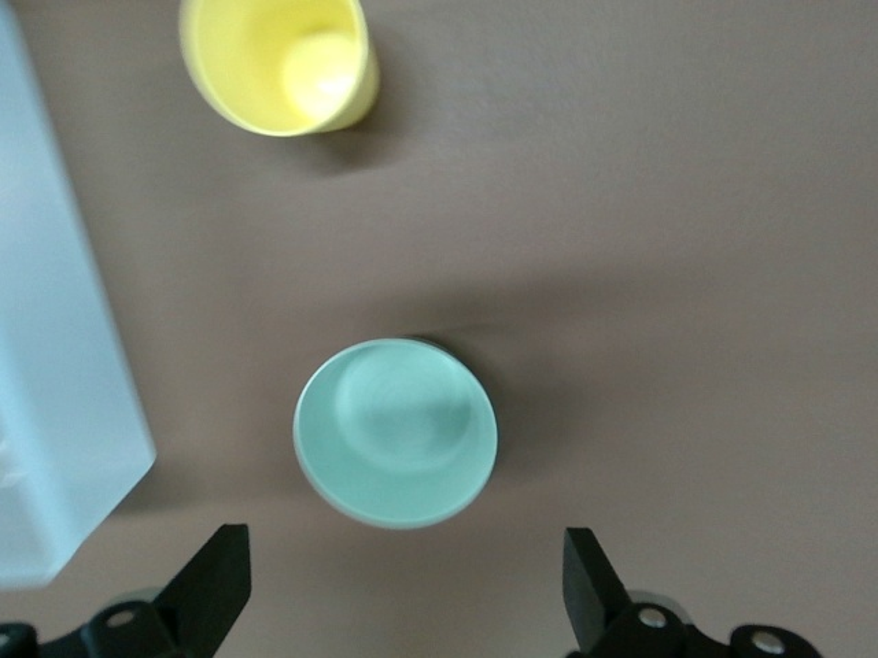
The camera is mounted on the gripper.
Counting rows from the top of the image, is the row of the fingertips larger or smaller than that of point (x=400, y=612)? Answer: The row number is smaller for the fingertips.
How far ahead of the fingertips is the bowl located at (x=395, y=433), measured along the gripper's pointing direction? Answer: Around 196 mm to go.
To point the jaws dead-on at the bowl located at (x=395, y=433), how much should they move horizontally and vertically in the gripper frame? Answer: It's 22 mm left and 22 mm down in the gripper's frame.
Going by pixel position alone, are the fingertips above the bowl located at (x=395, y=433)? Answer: No.
